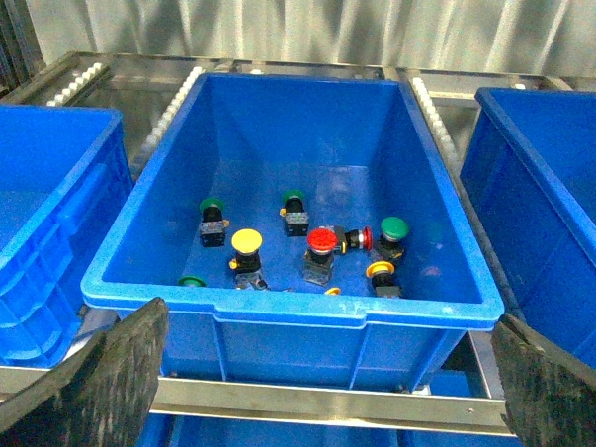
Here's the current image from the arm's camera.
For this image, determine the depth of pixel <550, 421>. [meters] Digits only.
0.081

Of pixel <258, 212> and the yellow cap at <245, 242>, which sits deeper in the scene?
pixel <258, 212>

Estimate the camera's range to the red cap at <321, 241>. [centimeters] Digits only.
51.6

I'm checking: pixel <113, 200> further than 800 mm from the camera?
no

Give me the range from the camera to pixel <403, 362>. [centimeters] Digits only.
39.5

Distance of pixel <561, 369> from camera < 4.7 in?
yes

